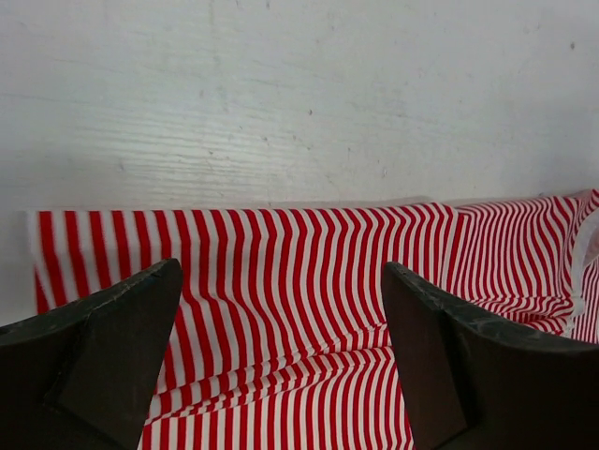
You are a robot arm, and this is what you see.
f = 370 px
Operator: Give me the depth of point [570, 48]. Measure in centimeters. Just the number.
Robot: 33.9
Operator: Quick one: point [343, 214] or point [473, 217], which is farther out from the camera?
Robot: point [473, 217]
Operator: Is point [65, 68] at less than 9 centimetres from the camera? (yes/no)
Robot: No
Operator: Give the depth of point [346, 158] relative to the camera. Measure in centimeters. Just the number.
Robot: 24.0
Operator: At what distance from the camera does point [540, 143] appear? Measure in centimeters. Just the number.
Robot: 33.5
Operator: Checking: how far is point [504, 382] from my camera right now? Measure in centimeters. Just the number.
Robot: 6.2
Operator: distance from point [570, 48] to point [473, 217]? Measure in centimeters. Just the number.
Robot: 20.3
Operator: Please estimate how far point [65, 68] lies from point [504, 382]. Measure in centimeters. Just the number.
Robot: 19.8
